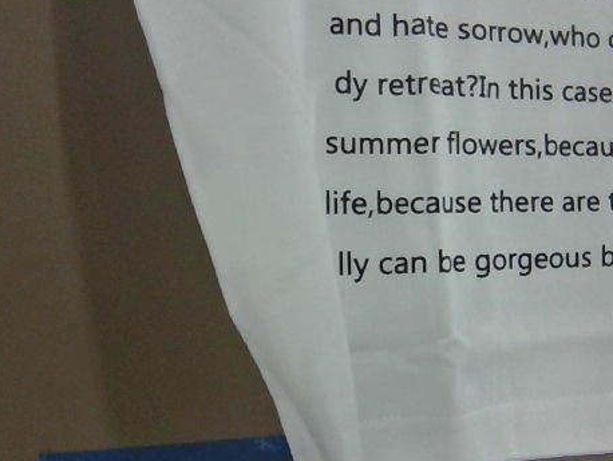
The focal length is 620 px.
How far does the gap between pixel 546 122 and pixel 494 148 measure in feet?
0.080

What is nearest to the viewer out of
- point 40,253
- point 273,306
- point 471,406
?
point 273,306

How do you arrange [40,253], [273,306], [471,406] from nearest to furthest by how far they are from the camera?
1. [273,306]
2. [40,253]
3. [471,406]

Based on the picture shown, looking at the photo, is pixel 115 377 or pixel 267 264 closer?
pixel 267 264

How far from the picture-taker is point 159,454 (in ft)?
0.712

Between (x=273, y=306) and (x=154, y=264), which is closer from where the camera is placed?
(x=273, y=306)

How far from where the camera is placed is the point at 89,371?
0.212 m

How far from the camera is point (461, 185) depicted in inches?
9.14

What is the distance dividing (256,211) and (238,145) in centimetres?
2.2

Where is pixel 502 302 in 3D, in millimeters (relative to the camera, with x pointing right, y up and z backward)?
(74, -27, -237)

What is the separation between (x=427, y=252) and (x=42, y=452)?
0.149 metres

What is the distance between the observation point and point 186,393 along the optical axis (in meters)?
0.219

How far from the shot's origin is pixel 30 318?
0.684ft

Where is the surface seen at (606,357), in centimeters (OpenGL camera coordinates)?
(11.9, -5.0, -24.8)

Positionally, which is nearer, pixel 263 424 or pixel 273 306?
pixel 273 306

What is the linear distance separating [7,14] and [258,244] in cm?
11.7

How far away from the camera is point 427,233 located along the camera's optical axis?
230 mm

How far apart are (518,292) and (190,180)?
0.132 m

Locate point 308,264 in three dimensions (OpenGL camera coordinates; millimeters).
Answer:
(1, -10, -183)

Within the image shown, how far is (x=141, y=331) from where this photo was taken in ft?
0.708

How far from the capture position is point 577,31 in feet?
0.789

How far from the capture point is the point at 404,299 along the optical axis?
0.228 meters
